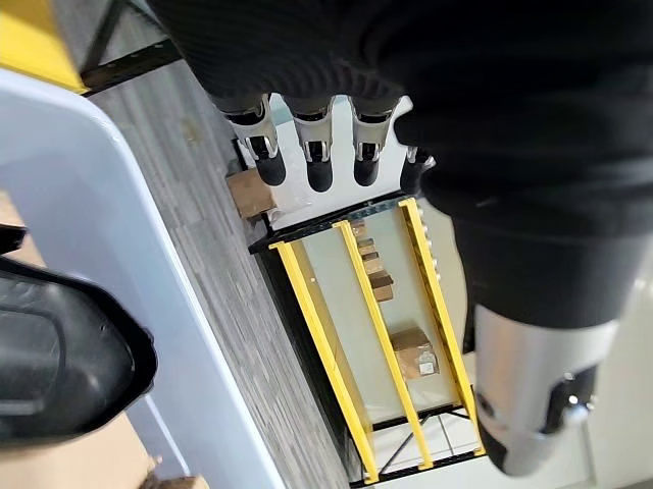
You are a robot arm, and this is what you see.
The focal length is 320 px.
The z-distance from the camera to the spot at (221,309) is 114.1 cm.
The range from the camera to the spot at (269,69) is 8.5 cm.
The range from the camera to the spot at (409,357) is 164.3 cm.
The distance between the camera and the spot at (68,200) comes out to 30.1 cm.
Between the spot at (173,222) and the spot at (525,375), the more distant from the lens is the spot at (173,222).
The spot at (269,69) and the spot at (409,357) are 169.9 cm apart.
